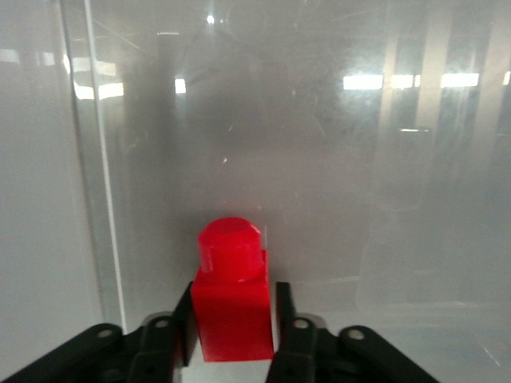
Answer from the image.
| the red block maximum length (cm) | 6 |
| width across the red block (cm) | 3 |
